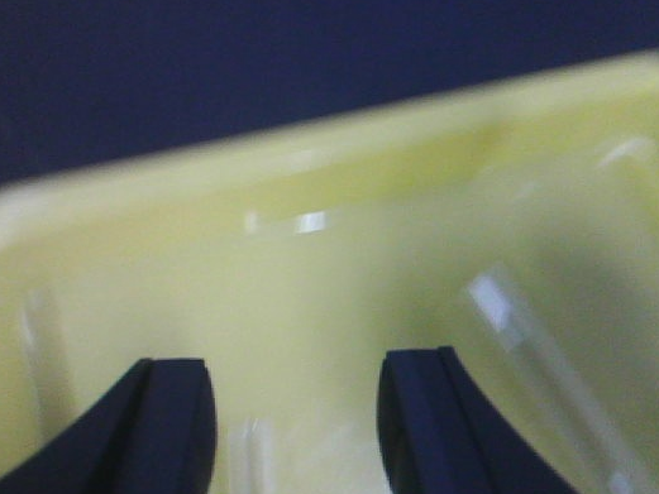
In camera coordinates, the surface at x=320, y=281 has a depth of 258 mm.
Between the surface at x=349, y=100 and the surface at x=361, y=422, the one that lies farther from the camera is the surface at x=349, y=100.
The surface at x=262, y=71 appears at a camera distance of 295 mm.
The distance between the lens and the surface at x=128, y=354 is 234 mm.
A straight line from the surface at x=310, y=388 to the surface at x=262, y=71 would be 151 mm long.
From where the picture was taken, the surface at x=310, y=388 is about 242 mm away.
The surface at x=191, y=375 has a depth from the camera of 98 mm.
